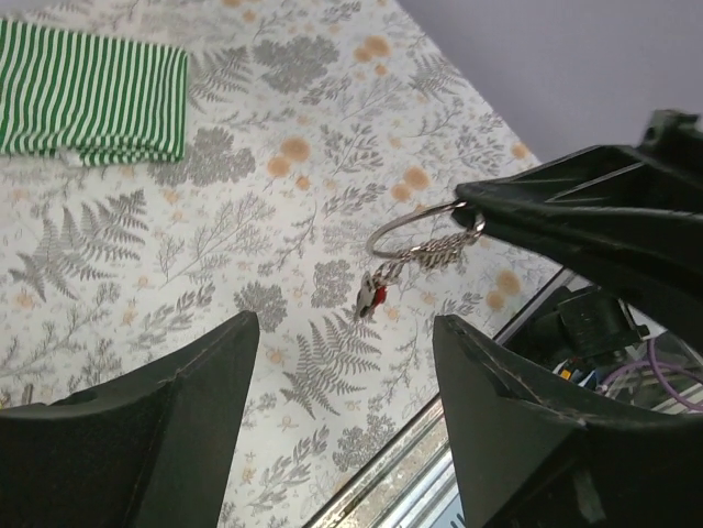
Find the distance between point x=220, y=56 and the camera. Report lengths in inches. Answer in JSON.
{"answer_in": 24}

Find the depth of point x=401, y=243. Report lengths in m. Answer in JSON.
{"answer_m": 0.58}

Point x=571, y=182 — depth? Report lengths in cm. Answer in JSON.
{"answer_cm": 20}

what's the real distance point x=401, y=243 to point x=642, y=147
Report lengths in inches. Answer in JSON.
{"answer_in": 16}

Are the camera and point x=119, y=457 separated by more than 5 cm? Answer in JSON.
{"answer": true}

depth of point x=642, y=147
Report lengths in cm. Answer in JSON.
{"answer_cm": 19}

